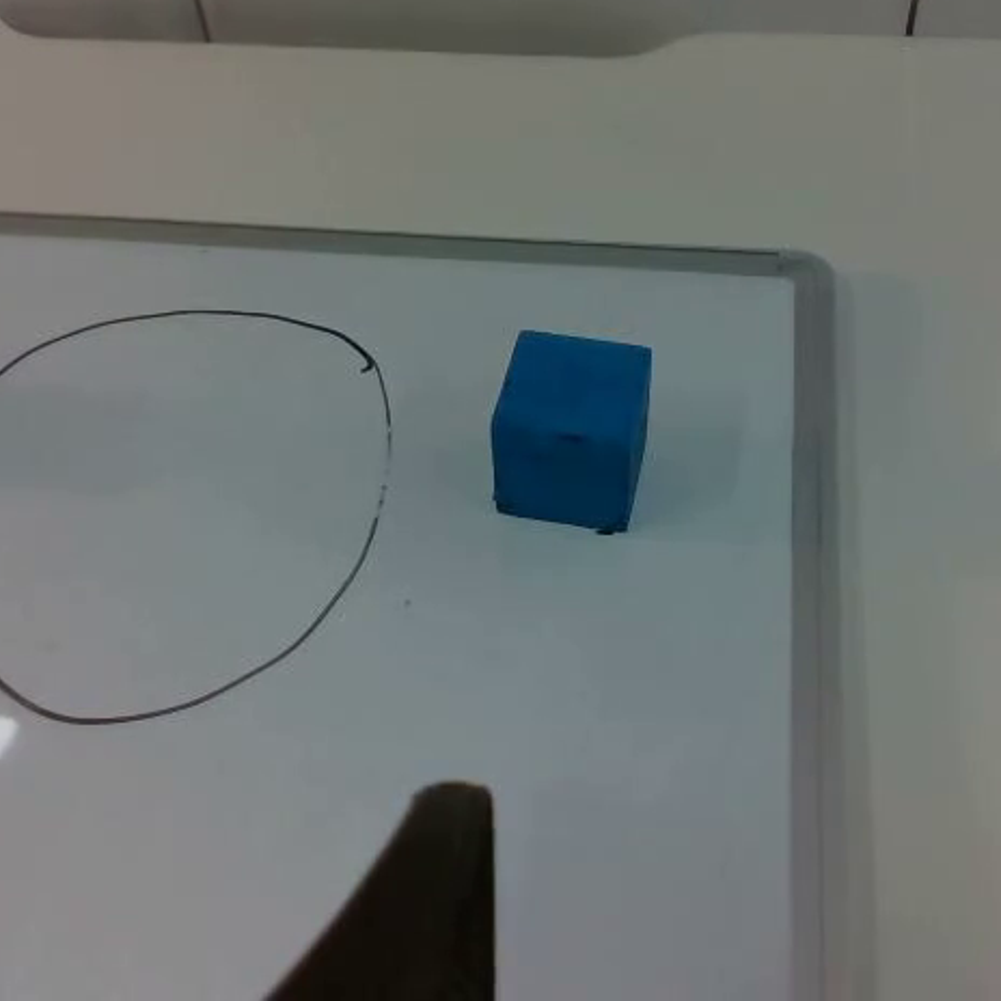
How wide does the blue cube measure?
5.4 centimeters
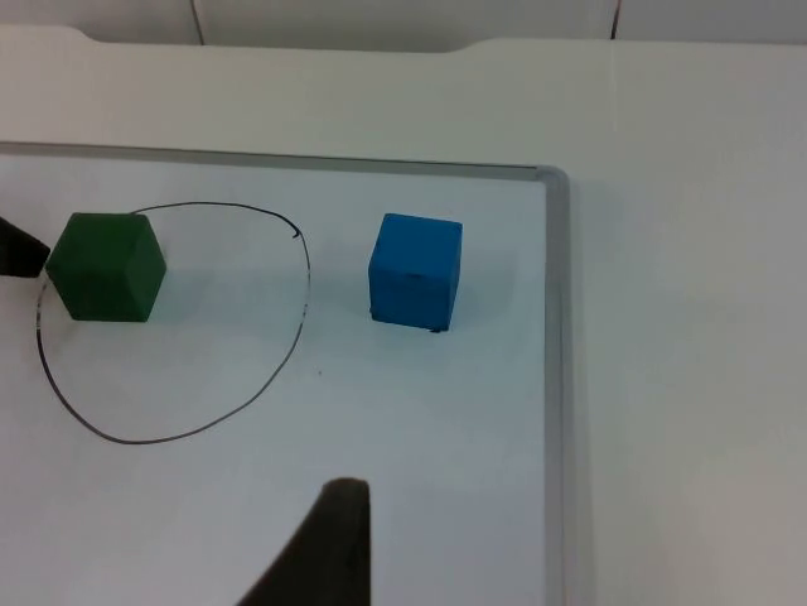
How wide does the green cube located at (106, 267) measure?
7.6 centimeters
